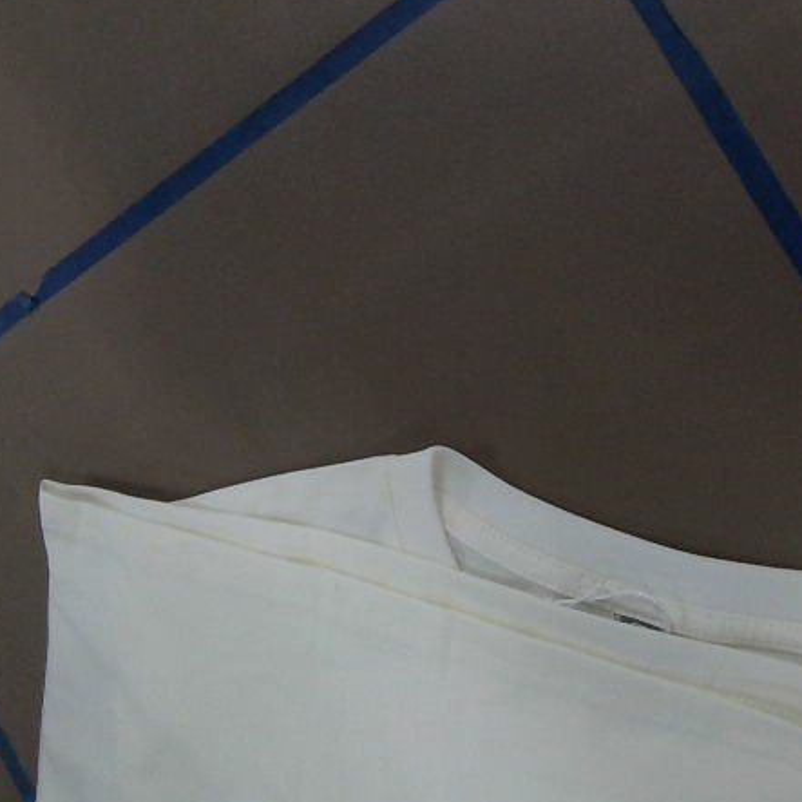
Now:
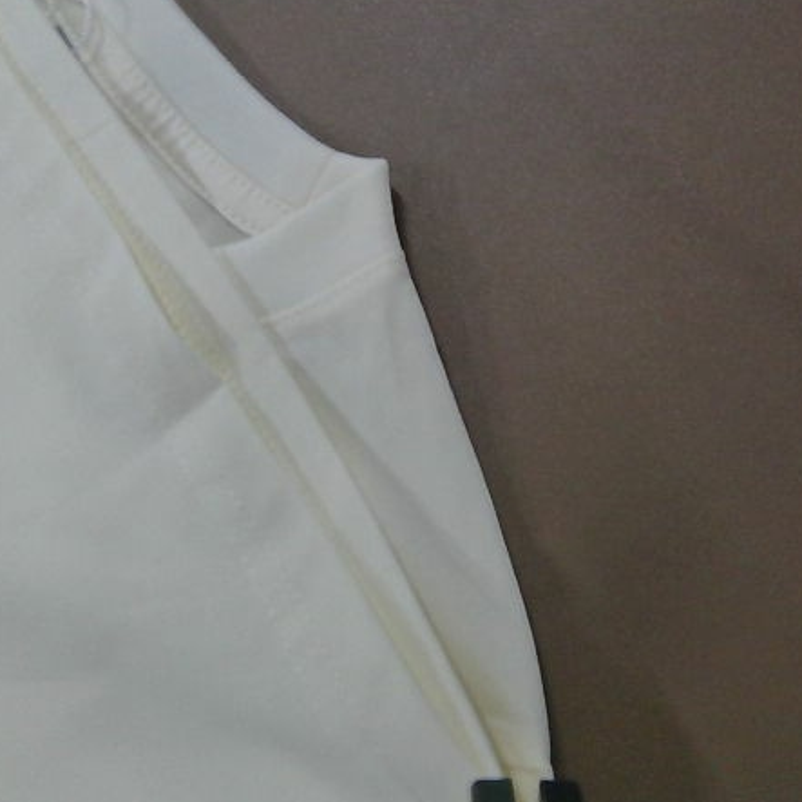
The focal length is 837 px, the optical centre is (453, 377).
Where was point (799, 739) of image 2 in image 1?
out of view
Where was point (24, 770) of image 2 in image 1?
out of view
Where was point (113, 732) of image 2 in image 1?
out of view
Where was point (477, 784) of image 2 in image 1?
out of view
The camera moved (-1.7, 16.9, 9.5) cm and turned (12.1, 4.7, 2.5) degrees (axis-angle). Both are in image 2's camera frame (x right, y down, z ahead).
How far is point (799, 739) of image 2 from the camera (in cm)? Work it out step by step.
Match in image 1: out of view, so can't triangulate
Depth: about 17.2 cm
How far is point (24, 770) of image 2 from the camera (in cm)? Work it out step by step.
Match in image 1: out of view, so can't triangulate
Depth: about 19.7 cm
